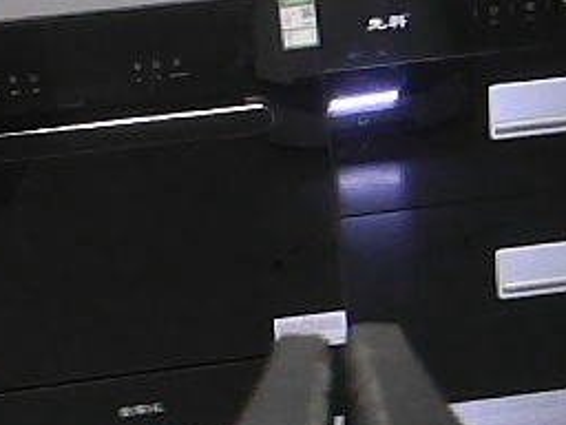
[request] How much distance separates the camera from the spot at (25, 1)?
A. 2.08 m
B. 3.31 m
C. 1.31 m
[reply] C. 1.31 m
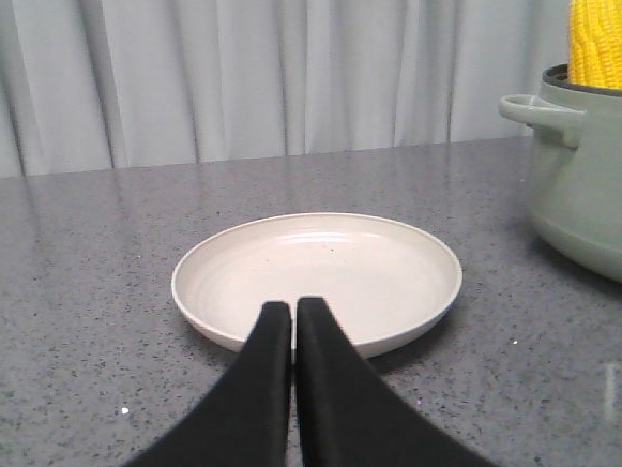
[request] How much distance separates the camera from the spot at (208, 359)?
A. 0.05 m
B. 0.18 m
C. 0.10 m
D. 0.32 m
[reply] D. 0.32 m
